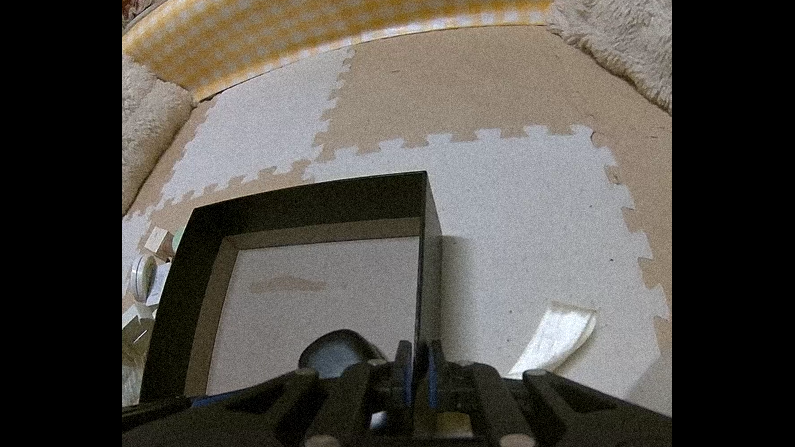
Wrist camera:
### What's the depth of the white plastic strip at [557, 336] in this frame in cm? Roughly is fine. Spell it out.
Seventeen centimetres.

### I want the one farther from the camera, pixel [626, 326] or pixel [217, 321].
Pixel [217, 321].

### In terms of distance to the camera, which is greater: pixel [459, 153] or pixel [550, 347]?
Pixel [459, 153].

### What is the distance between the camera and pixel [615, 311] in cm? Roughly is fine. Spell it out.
Eighteen centimetres.

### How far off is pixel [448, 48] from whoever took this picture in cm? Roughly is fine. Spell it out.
Forty-three centimetres.

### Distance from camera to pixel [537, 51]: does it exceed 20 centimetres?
Yes.

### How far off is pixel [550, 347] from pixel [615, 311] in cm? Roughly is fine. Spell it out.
Six centimetres.

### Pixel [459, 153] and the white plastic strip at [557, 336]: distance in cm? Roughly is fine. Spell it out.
Nineteen centimetres.

